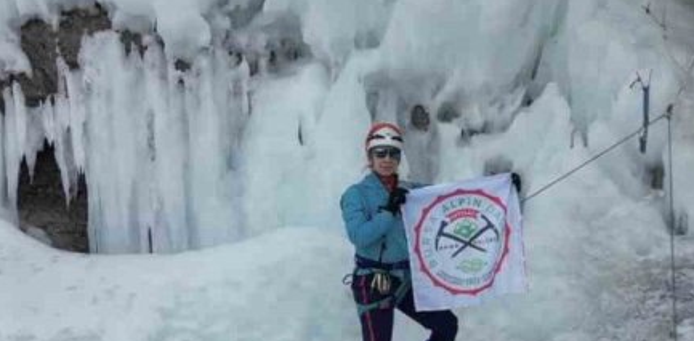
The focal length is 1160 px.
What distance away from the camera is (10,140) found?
285 inches

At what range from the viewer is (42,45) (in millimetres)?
7157

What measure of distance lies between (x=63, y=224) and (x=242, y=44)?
1585mm

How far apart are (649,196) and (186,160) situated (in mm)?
2653

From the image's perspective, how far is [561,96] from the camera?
6604mm

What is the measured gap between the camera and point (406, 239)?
4.99 metres

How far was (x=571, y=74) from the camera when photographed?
667 centimetres

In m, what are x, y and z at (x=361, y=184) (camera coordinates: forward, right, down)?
(4.94, 0.06, 0.06)

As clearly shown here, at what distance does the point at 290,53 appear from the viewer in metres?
6.81

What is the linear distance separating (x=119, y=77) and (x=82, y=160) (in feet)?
1.81

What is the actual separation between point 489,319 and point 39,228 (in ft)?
9.70

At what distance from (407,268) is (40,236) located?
9.85 ft

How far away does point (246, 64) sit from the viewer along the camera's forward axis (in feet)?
22.1

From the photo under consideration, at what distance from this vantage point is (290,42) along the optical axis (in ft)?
22.3

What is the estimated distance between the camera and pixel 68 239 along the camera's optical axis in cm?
714

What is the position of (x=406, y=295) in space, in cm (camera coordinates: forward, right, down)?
(507, 26, 55)

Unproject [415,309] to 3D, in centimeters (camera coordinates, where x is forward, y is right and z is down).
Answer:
(507, 31, 61)
